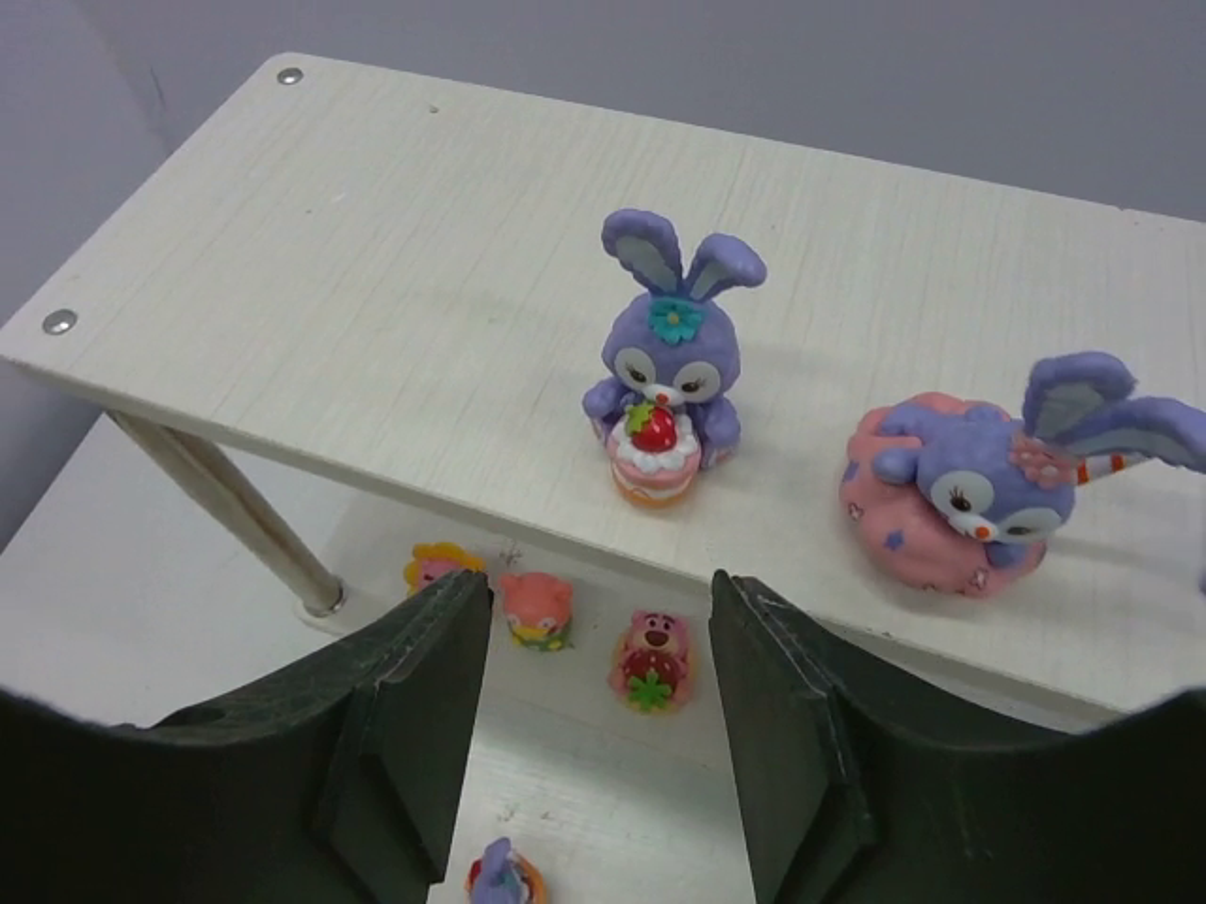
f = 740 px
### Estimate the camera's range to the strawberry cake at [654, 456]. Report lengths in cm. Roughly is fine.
21cm.

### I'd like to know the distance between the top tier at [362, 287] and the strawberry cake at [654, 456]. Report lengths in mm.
136mm.

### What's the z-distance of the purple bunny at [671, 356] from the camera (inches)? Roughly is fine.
7in.

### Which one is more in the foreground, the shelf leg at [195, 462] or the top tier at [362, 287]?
The top tier.

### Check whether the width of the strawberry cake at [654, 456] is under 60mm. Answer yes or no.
Yes.

